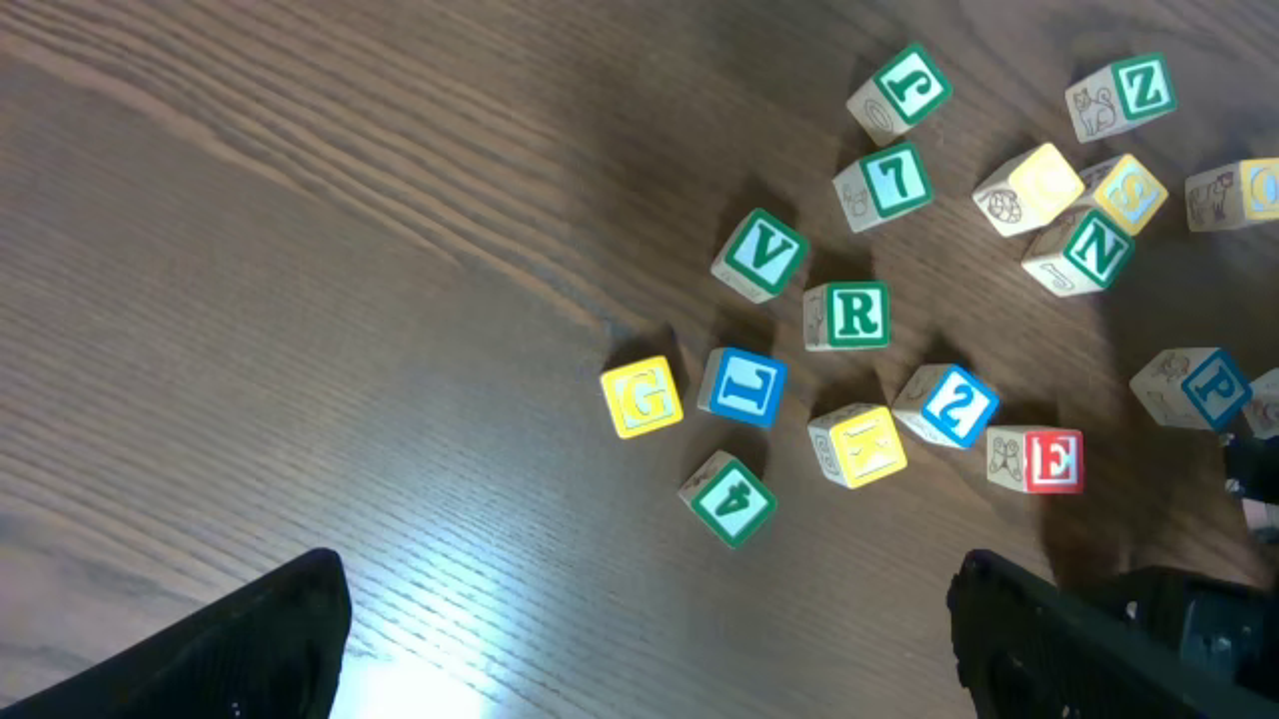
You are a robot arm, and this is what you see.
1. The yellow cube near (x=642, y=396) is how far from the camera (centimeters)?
I'd estimate 28.5 cm.
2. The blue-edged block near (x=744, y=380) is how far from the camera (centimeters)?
I'd estimate 28.9 cm.
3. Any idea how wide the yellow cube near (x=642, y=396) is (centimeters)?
I'd say 3.0 cm.
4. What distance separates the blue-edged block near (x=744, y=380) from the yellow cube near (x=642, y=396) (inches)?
Roughly 1.8 in in a straight line.
